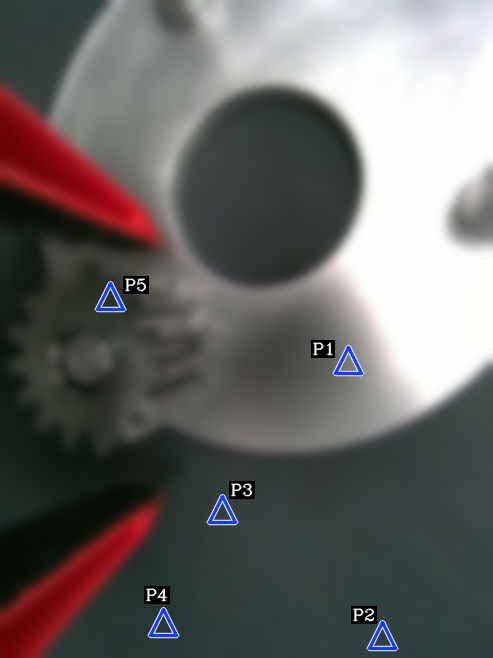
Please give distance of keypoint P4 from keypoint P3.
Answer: 0.045 m
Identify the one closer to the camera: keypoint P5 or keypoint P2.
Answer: keypoint P5
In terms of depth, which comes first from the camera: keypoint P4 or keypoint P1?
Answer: keypoint P1
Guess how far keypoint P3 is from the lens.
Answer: 0.116 m
